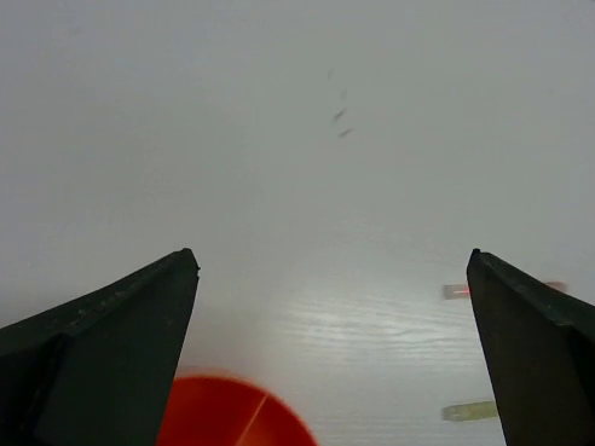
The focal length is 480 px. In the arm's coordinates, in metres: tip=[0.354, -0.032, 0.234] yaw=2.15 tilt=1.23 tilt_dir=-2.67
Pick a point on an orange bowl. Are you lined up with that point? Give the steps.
Orange bowl: pixel (230, 438)
Where the gripper would land, going straight down: (256, 326)
Offset right in the picture ≈ -0.017 m
Offset up in the picture ≈ -0.068 m
Picture right, in the arm's axes = (cos(yaw), sin(yaw)) = (cos(2.15), sin(2.15)) = (-0.547, 0.837)
Picture up, in the arm's axes = (-sin(yaw), cos(yaw)) = (-0.837, -0.547)
Move = offset right × picture right + offset up × picture up = -0.017 × (-0.547, 0.837) + (-0.068) × (-0.837, -0.547) = (0.066, 0.023) m
New position = tip + move = (0.354, -0.032) + (0.066, 0.023) = (0.420, -0.009) m
Length of the move = √(0.066² + 0.023²) = 0.070 m
Lined up (within 0.02 m)? 0.070 ≥ 0.02, so no
